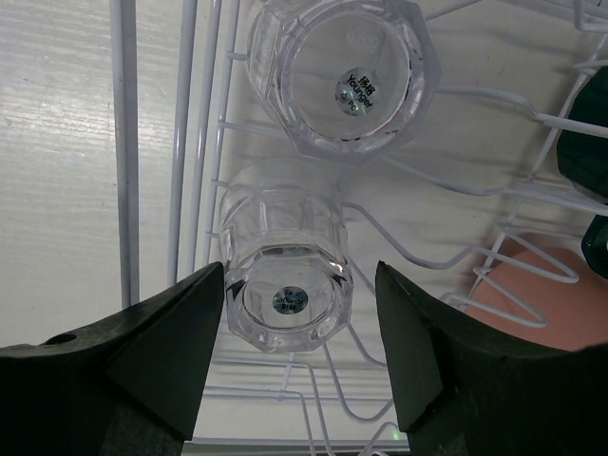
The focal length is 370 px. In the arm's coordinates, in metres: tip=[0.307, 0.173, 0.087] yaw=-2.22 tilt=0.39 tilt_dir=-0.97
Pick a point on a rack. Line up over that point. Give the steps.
Rack: at (587, 16)
Going straight down, the gripper lands at: (298, 272)
Error right in the image ≈ 0.156 m
Error up in the image ≈ 0.089 m
Image right, in the arm's axes = (cos(yaw), sin(yaw)) = (cos(-2.22), sin(-2.22)) = (-0.605, -0.797)
Image up, in the arm's axes = (-sin(yaw), cos(yaw)) = (0.797, -0.605)
Move = error right · image right + error up · image up = 0.156 · (-0.605, -0.797) + 0.089 · (0.797, -0.605) = (-0.023, -0.178) m
Target = tip + move = (0.307, 0.173) + (-0.023, -0.178) = (0.284, -0.005) m
Length of the move = √((-0.023)² + (-0.178)²) = 0.179 m
Already lined up (within 0.02 m)? 0.179 ≥ 0.02, so no
